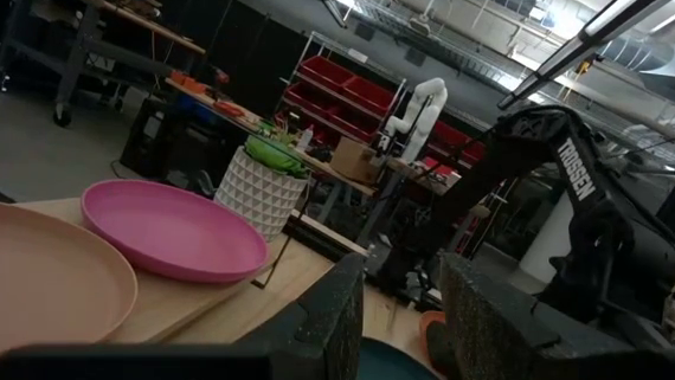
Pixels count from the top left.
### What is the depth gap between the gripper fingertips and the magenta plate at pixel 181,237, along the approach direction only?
0.319 m in the pointing direction.

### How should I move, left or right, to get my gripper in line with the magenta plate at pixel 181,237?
Hmm, left.

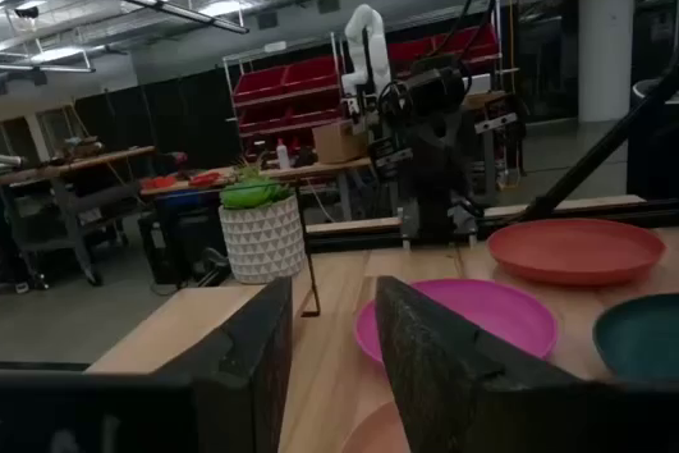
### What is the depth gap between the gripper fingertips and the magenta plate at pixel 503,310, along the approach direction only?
0.299 m in the pointing direction.

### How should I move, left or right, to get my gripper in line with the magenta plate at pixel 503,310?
Hmm, right.

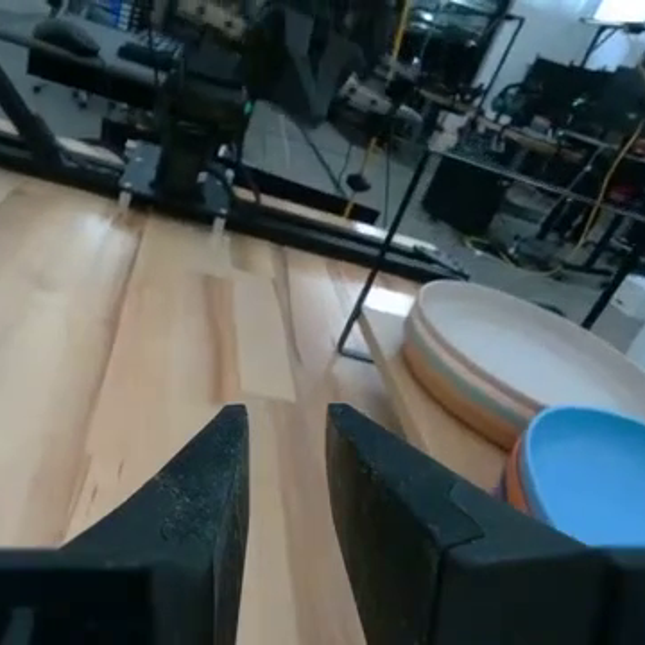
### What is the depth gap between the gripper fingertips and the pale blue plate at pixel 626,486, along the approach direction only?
0.143 m in the pointing direction.

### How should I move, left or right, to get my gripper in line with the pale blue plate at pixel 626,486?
Hmm, right.

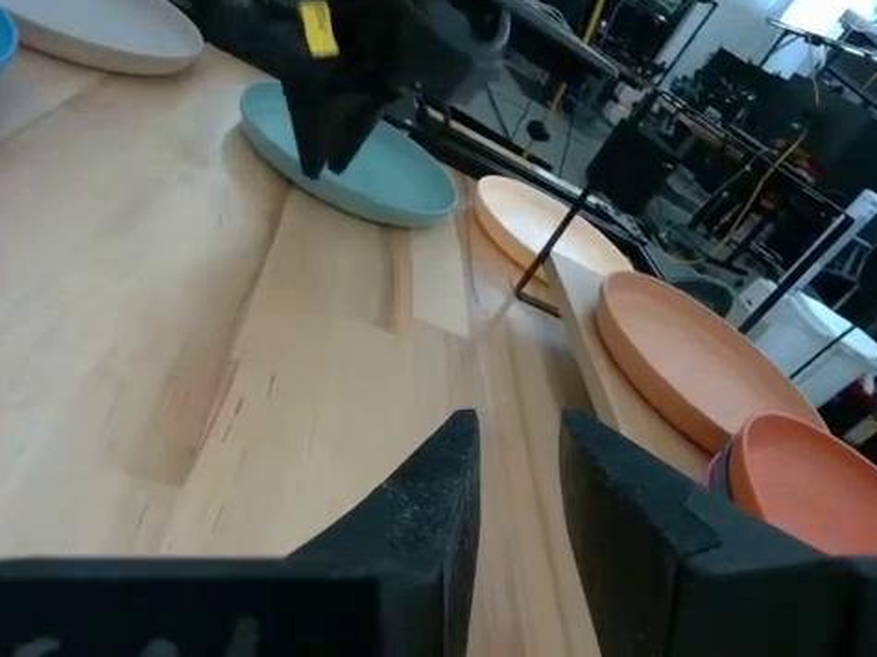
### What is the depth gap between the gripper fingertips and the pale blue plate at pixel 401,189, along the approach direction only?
0.412 m in the pointing direction.

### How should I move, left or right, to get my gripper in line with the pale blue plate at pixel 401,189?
Hmm, left.

